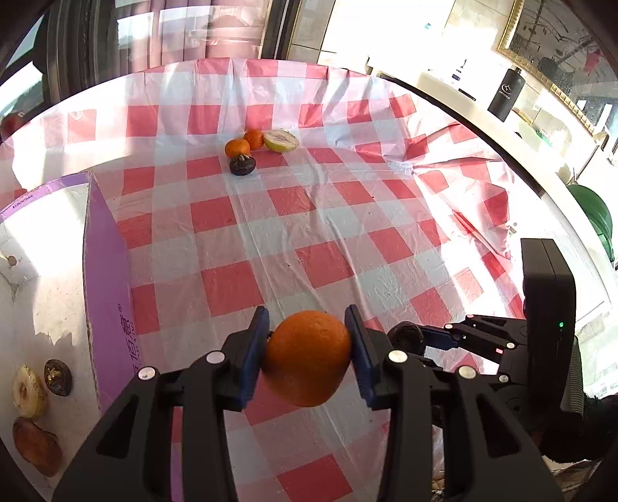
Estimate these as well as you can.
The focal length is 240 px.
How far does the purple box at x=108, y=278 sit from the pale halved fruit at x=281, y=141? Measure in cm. 34.4cm
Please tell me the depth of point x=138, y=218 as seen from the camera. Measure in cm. 26.3cm
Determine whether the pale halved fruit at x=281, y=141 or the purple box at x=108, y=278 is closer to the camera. the purple box
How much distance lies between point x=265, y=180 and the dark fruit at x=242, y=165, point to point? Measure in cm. 4.4cm
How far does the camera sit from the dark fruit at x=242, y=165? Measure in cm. 33.6cm
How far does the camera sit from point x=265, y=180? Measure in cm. 35.4cm
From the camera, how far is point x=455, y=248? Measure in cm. 37.0cm
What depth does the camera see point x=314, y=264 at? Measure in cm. 28.4cm
